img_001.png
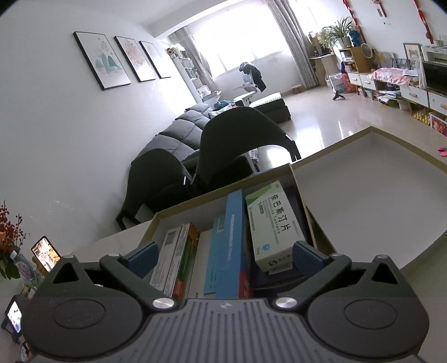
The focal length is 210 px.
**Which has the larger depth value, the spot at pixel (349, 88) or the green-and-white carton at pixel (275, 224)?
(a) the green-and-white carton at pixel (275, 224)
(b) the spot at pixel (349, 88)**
b

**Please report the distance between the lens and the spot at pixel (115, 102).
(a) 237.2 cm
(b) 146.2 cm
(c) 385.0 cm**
b

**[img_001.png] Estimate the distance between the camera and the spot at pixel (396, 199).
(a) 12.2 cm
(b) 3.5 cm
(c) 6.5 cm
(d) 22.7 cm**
d

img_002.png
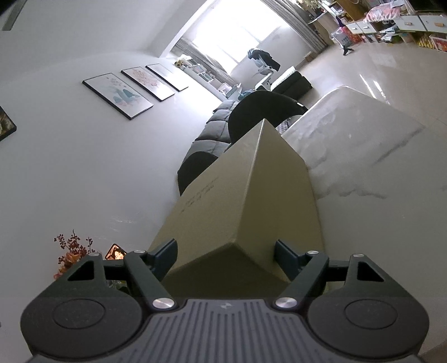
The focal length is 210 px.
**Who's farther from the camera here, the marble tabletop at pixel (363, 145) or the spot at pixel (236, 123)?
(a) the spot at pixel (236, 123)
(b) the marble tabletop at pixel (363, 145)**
a

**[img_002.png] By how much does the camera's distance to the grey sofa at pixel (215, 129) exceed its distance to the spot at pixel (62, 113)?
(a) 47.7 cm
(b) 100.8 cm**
b

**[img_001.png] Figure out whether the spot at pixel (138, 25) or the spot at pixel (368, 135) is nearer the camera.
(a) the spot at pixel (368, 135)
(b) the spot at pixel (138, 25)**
a

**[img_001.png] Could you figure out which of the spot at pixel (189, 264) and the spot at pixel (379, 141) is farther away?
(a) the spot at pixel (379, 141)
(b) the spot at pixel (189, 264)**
a

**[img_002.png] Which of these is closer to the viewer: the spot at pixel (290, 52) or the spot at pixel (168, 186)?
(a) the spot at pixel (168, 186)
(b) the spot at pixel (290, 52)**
a

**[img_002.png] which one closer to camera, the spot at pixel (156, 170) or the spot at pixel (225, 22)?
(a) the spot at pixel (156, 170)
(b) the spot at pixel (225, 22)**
a

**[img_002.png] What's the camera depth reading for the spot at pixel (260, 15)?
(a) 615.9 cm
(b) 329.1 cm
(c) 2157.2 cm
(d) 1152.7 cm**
b

